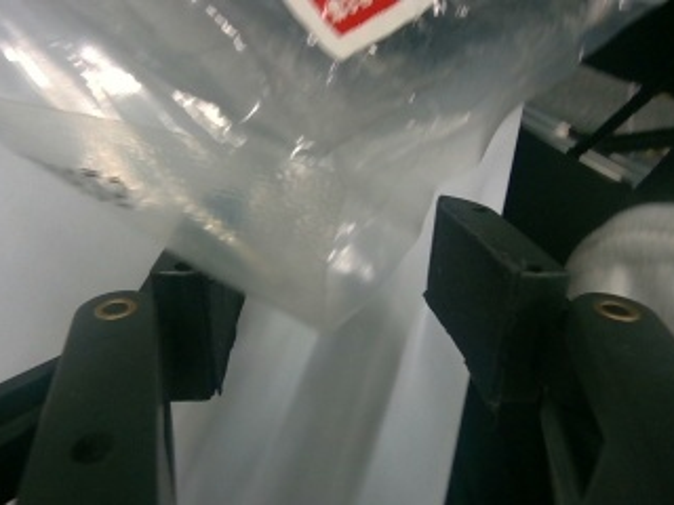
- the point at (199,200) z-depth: 10.2 cm
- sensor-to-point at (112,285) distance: 9.9 cm
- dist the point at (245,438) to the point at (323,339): 2.8 cm
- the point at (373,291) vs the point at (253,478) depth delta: 2.8 cm
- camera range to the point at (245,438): 9.3 cm
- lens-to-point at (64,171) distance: 10.8 cm
